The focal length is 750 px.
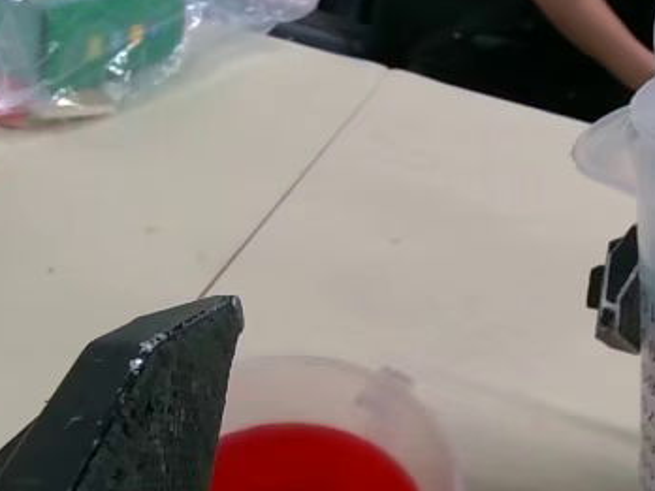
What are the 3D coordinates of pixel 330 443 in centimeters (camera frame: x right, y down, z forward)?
(0.1, 6.4, 23.8)

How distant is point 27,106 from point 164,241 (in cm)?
14.8

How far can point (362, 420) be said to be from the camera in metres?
0.23

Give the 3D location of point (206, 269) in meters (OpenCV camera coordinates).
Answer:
(-0.067, 0.014, 0.431)

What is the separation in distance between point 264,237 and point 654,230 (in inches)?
12.86

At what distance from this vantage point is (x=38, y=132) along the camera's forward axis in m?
0.54

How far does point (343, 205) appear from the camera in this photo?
1.605ft

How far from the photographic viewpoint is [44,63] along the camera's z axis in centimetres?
51.0

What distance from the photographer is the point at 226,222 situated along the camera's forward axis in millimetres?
468

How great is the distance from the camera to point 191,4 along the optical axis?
0.61 metres

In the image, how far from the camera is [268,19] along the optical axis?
26.71 inches

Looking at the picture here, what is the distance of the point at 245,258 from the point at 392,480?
0.22 m

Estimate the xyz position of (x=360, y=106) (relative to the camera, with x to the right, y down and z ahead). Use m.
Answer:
(0.029, -0.115, 0.621)

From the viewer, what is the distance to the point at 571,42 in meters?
0.90

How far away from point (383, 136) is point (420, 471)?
0.39 metres

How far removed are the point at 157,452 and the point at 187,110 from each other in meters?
0.52

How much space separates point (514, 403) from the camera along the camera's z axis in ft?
1.15
